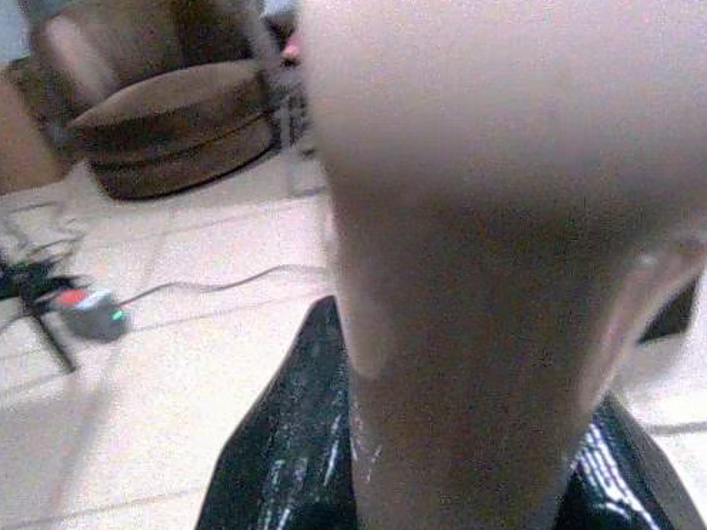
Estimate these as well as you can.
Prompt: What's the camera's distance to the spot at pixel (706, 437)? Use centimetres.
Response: roughly 85.9 cm

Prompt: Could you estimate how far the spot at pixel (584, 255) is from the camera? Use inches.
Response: roughly 2.0 in

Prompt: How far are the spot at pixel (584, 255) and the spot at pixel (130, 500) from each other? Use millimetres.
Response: roughly 1094 mm

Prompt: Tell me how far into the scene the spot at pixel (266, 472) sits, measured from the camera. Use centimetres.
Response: roughly 5.8 cm

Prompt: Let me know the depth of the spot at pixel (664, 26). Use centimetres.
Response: roughly 4.7 cm

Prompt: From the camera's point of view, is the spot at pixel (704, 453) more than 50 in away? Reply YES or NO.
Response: NO

